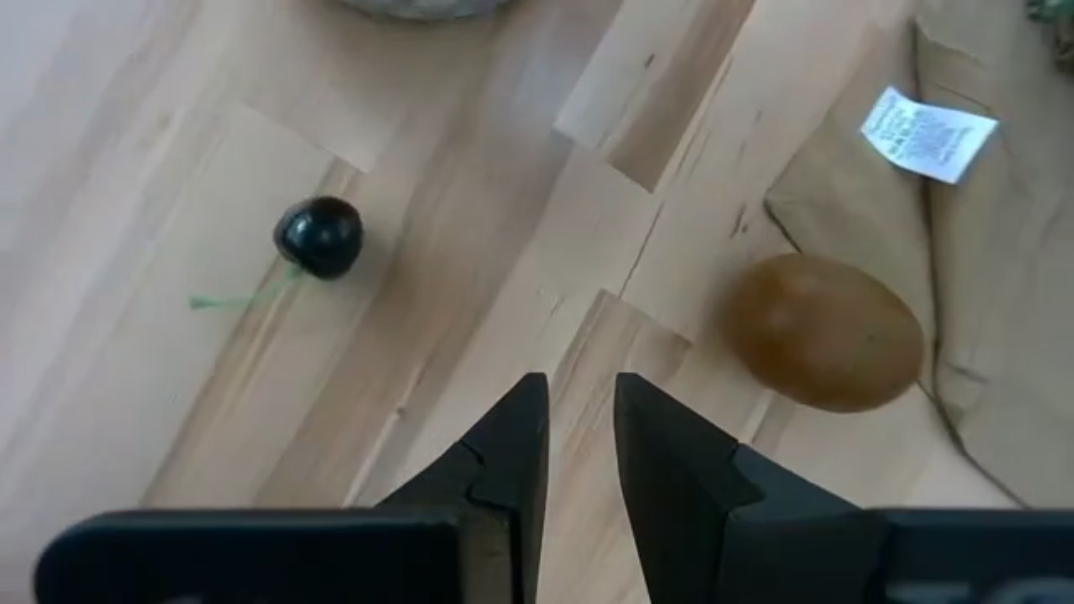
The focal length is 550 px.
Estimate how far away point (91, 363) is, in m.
0.159
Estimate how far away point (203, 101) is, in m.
0.162
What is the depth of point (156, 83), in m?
0.158
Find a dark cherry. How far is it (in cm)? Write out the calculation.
Pixel: (319, 239)
Edges: (285, 212), (358, 256)
Size in pixels = sqrt((358 - 285)^2 + (256 - 212)^2) = 85 px
Physical size ≈ 2.3 cm
Depth = focal length * physical size / size in pixels = 550 * 2.3 / 85 = 14.9 cm
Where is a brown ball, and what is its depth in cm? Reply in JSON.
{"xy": [824, 329], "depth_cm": 18.2}
